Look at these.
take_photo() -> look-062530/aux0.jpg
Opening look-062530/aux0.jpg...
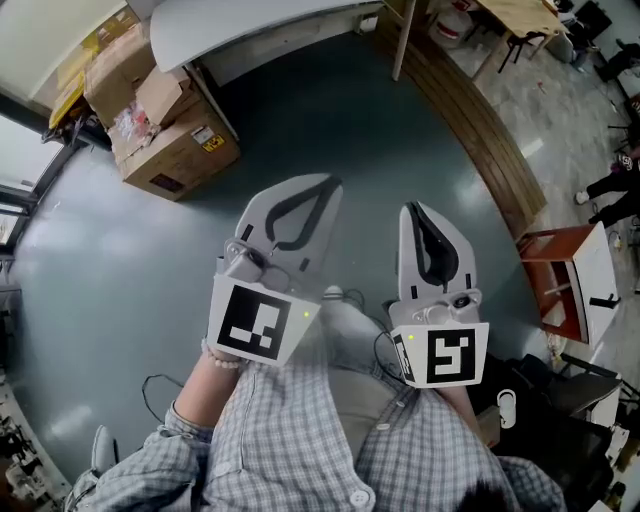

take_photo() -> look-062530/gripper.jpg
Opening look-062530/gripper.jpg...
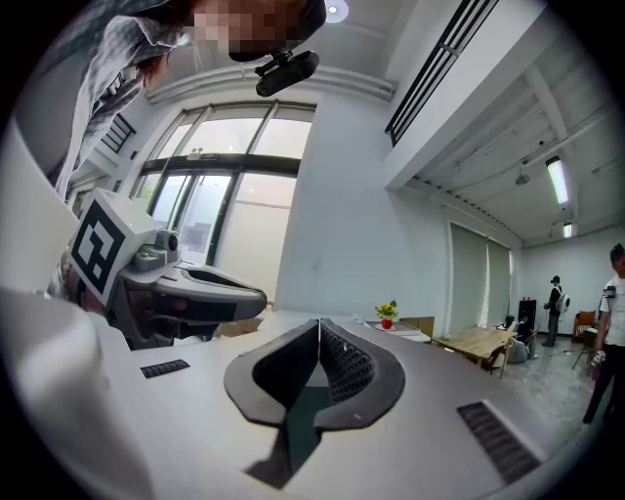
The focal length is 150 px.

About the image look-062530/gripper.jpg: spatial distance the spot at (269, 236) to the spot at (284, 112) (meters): 2.5
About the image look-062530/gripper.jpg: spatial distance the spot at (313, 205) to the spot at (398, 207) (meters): 1.1
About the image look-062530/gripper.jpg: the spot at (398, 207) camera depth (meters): 1.7
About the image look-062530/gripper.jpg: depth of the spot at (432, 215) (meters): 1.8
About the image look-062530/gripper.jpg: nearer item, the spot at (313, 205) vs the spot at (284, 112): spot at (313, 205)
